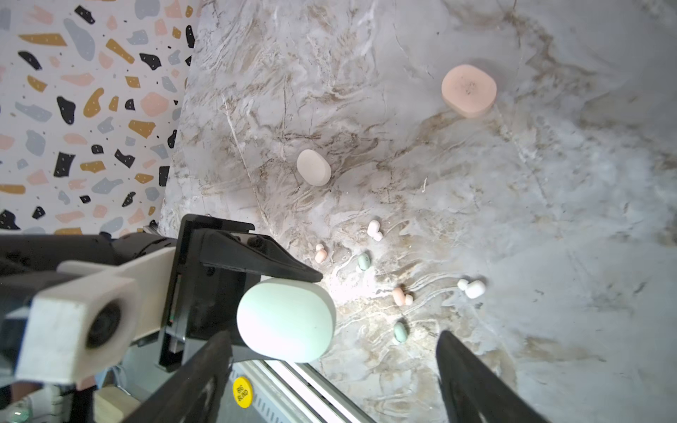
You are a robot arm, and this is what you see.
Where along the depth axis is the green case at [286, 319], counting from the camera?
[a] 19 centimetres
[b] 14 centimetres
[b]
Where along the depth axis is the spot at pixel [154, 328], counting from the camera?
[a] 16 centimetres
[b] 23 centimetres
[a]
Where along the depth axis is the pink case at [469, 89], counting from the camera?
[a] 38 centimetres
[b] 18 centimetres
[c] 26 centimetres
[c]
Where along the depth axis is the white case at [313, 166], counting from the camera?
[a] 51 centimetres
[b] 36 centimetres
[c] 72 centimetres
[b]
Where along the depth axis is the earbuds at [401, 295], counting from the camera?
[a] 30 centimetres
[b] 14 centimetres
[a]
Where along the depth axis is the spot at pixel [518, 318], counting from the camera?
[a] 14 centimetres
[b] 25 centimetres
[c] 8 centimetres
[b]
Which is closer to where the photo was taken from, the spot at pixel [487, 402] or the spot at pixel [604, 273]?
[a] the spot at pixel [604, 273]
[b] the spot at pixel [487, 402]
[b]
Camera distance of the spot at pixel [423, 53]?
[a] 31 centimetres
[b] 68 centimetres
[a]
